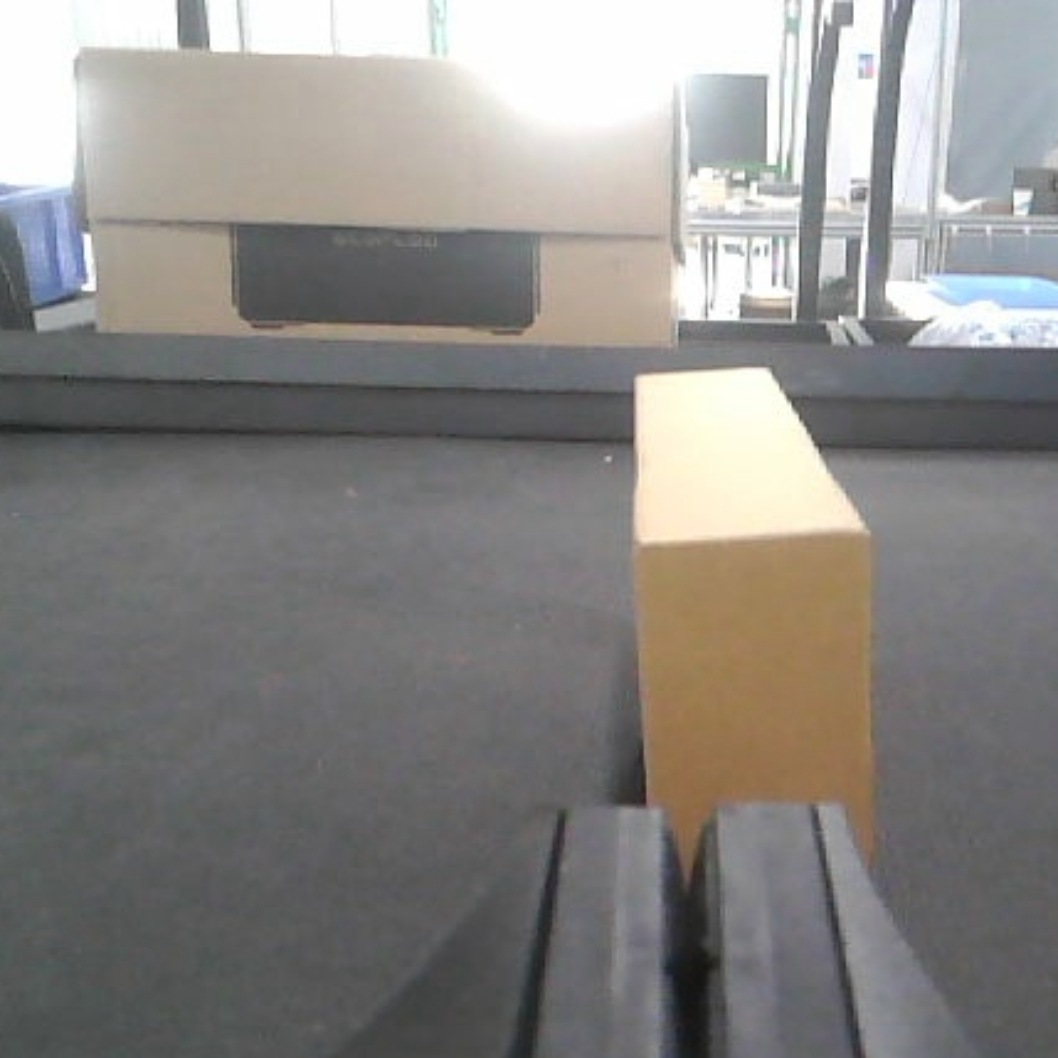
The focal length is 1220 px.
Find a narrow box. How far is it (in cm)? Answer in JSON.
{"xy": [748, 595], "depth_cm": 28.5}
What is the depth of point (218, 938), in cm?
38.3
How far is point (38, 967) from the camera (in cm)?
36.8
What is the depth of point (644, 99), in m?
0.95
